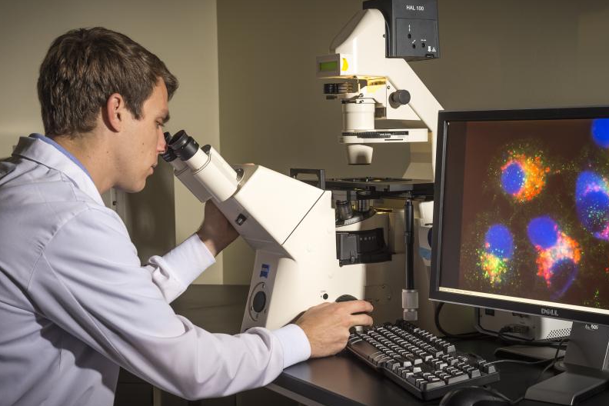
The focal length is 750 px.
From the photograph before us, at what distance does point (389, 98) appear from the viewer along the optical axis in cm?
177

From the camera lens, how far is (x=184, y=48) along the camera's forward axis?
3.15 m

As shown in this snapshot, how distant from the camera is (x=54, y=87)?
4.47 ft

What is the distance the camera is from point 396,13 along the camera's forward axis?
1.77m

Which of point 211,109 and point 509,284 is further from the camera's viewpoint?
point 211,109

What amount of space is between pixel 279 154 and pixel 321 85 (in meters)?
0.36

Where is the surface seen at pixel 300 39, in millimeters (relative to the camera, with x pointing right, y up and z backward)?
(-16, 627, -2876)

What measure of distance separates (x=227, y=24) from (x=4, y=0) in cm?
88

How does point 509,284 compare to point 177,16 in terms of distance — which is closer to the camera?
point 509,284

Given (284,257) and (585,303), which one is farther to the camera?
(284,257)

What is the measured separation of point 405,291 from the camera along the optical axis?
64.8 inches

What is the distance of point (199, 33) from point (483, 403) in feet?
7.87

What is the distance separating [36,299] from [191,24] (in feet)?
7.18

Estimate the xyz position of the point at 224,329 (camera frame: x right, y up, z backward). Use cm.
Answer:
(-19, -30, -178)

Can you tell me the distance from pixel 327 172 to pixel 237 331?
3.84ft

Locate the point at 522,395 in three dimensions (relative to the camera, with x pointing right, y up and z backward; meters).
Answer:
(0.36, -0.32, -1.25)

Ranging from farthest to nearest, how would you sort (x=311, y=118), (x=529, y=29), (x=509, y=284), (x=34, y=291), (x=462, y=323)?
(x=311, y=118)
(x=529, y=29)
(x=462, y=323)
(x=509, y=284)
(x=34, y=291)

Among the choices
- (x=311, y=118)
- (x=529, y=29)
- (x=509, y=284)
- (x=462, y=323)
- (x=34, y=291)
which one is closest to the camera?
(x=34, y=291)

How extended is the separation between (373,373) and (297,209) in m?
0.39

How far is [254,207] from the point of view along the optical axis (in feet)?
5.06

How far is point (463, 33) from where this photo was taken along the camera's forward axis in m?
2.32

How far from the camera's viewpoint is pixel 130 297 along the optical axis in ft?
3.88

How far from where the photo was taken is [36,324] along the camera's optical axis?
47.4 inches
